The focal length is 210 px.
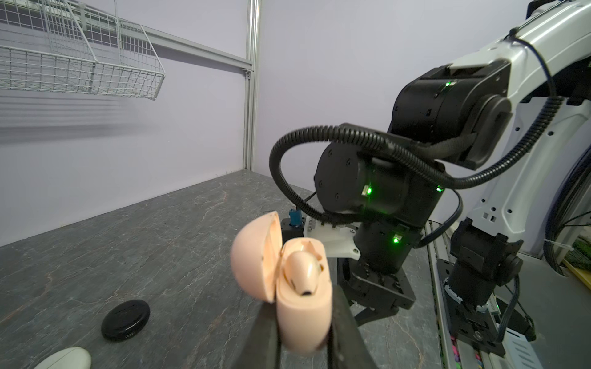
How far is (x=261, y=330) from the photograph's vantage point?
68 mm

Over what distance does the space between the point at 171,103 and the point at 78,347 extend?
540mm

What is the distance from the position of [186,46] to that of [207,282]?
574 mm

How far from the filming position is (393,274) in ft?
0.716

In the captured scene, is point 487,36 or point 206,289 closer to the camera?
point 206,289

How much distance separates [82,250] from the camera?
0.381m

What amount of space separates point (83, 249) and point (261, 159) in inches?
24.70

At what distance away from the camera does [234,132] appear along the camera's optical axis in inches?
33.38

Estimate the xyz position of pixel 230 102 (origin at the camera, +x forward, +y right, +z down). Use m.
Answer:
(0.791, -0.263, -0.282)

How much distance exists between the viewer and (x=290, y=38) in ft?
2.439

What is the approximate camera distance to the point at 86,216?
1.592ft

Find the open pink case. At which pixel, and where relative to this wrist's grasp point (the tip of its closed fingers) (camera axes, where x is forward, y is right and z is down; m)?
[304,307], offset (-0.028, 0.002, -0.014)

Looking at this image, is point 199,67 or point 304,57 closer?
point 199,67

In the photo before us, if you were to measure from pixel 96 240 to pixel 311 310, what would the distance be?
532 millimetres

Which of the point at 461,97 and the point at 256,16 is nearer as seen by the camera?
the point at 461,97

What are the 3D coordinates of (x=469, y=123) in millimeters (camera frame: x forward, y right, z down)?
(160, 131, -42)

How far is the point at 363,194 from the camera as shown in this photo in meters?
0.149

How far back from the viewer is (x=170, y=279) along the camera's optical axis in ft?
1.150
